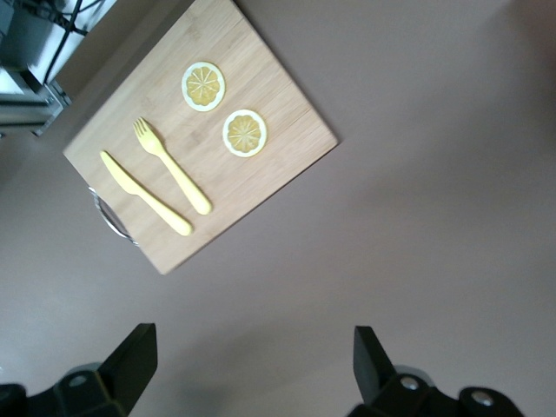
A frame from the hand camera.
Input: Could you estimate how far pixel x=43, y=286 is from the camera? Report lengths in millimetres.
Output: 599 mm.
Input: How far into the scene is the wooden board at x=200, y=130, counting from the camera? Report lengths in millimetres.
Output: 447 mm.
Input: Give the depth of pixel x=135, y=164 relative to the camera. Report lengths in millimetres.
Output: 473 mm.
Input: distance from camera to pixel x=166, y=371? Report lengths in millimetres.
Output: 586 mm.
Input: Estimate depth: pixel x=16, y=146. Report lengths in millimetres.
Output: 534 mm.
